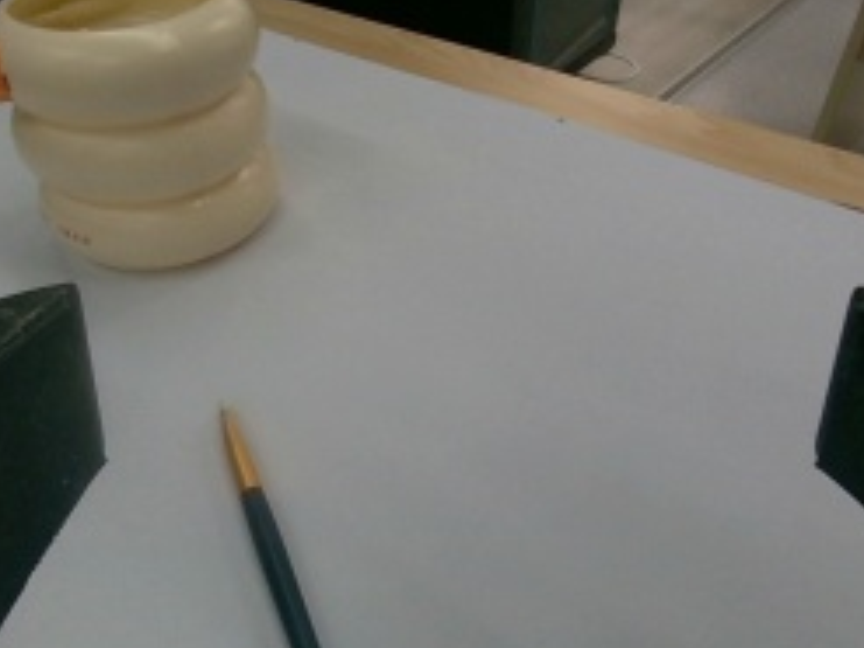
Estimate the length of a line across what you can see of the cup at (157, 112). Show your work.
Real size ≈ 9.6 cm
Edges: (12, 132), (265, 98)
Apparent size = sqrt((265 - 12)^2 + (132 - 98)^2) = 255 px
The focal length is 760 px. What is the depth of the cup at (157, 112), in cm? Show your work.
Distance = focal length * real size / apparent size = 760 * 9.6 / 255 = 28.6 cm
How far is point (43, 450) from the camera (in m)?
0.079
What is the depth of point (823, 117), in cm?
141.3
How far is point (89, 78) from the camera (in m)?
0.259
